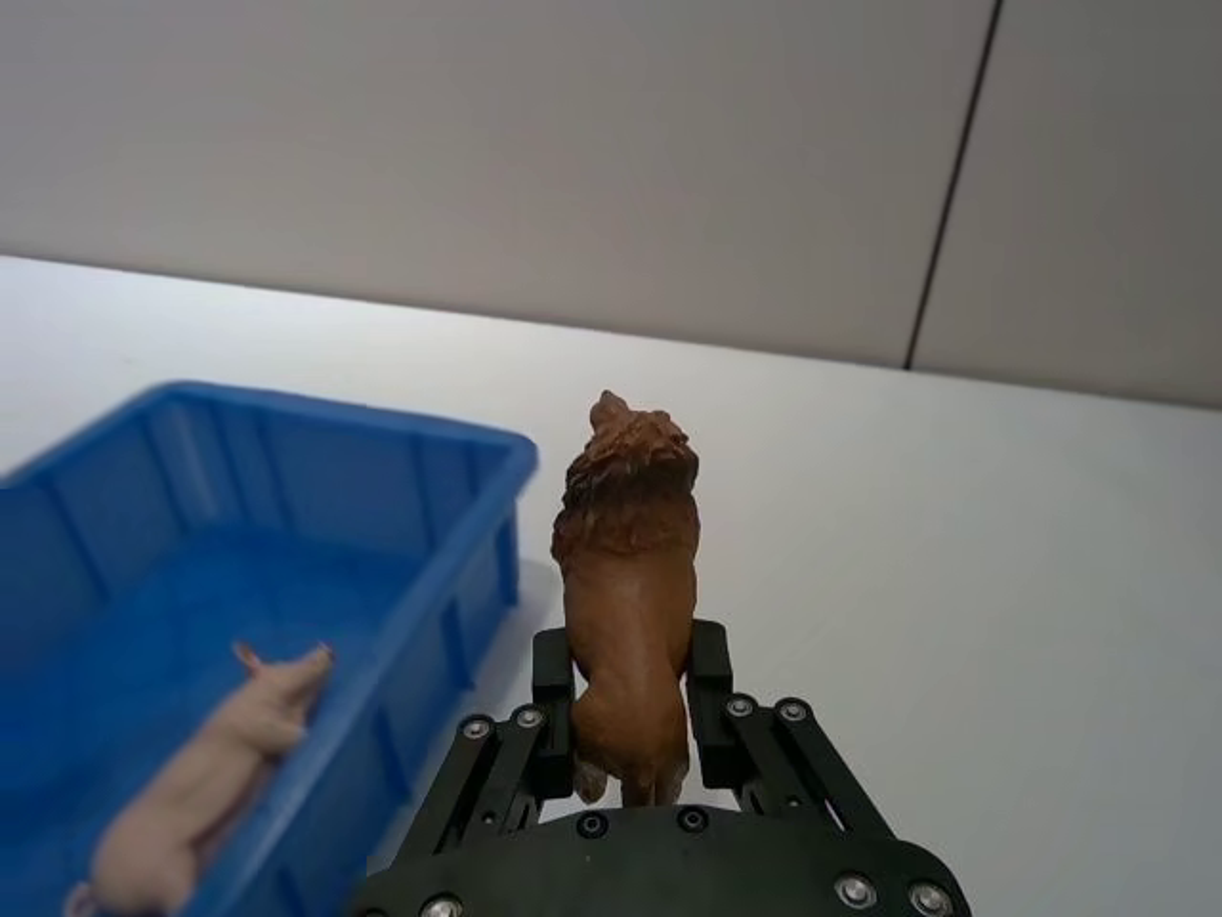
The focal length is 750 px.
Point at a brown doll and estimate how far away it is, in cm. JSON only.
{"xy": [629, 554], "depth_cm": 16.6}
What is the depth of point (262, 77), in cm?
51.1
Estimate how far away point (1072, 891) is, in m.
0.226
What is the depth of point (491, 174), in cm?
51.2
